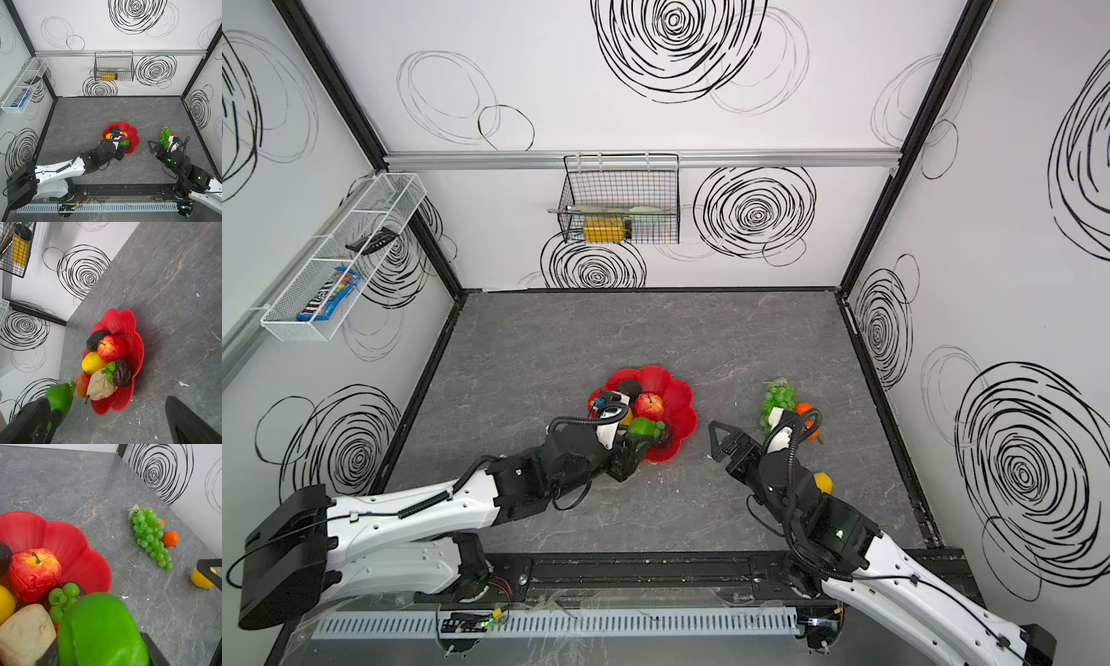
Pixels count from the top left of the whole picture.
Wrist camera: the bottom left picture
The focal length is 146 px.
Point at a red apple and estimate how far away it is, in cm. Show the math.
Position in the image: (35, 572)
Endpoints: (27, 549), (44, 598)
Span in the image = √((44 - 27)² + (598 - 549)²) = 52 px
True span ≈ 7.0 cm
Distance = focal length · true span / span in the image = 146 · 7.0 / 52 = 19.7 cm
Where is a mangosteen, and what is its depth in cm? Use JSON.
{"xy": [64, 597], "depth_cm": 19.1}
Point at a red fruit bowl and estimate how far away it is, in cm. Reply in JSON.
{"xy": [31, 529], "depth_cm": 26.4}
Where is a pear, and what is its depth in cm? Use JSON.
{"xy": [24, 638], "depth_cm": 14.7}
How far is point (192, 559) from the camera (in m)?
0.449
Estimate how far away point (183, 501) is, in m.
0.592
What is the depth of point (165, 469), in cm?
61.0
